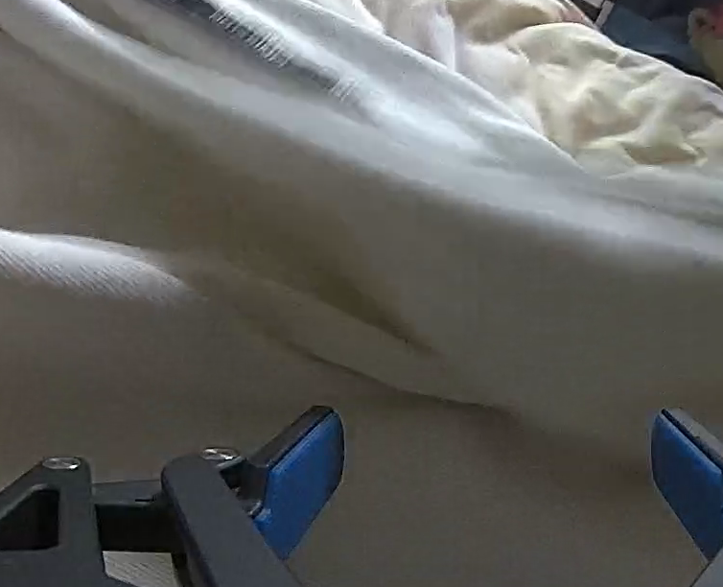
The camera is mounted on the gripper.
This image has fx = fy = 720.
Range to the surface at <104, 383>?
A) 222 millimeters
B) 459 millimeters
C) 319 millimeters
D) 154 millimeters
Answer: D)
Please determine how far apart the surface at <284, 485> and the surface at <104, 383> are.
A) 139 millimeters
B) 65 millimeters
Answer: B)
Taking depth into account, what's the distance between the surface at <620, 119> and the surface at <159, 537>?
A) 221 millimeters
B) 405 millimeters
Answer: B)
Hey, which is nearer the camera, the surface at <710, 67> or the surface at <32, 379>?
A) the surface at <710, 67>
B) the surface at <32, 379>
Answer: B)
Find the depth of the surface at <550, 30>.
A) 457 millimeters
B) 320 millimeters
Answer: A)
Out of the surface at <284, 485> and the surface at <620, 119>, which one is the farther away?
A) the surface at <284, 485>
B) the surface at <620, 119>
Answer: B)
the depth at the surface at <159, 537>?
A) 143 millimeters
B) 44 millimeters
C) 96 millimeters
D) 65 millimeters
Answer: C)
